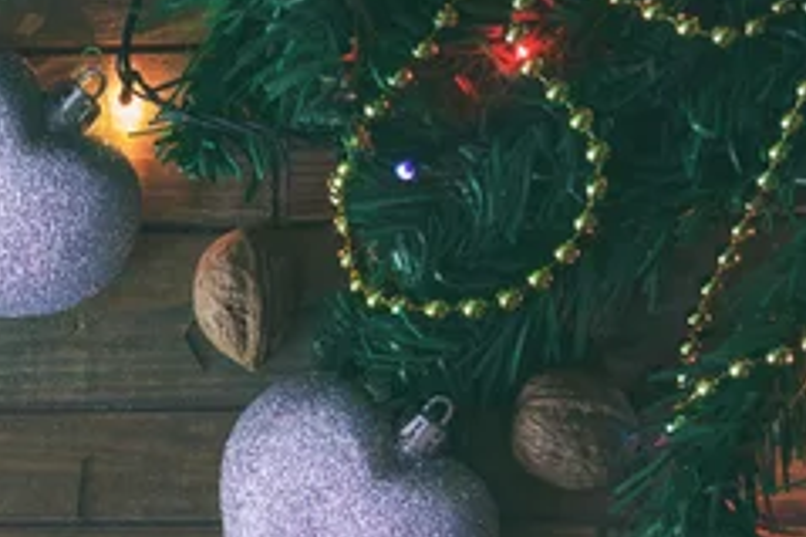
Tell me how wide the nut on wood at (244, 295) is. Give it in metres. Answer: 0.03
